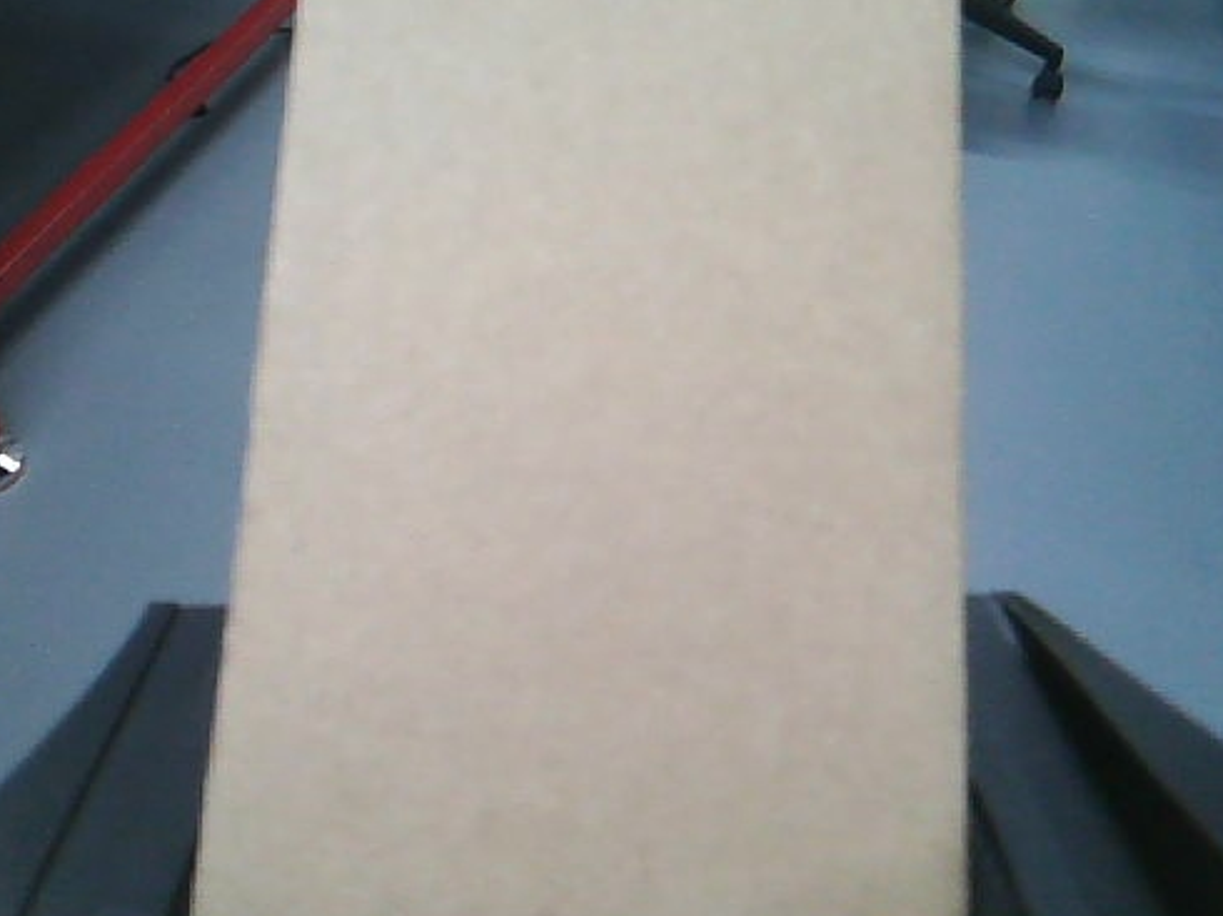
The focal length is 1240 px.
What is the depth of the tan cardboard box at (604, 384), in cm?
8.1
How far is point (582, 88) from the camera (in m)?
0.083
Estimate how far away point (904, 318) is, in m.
0.082
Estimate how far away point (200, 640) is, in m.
0.095
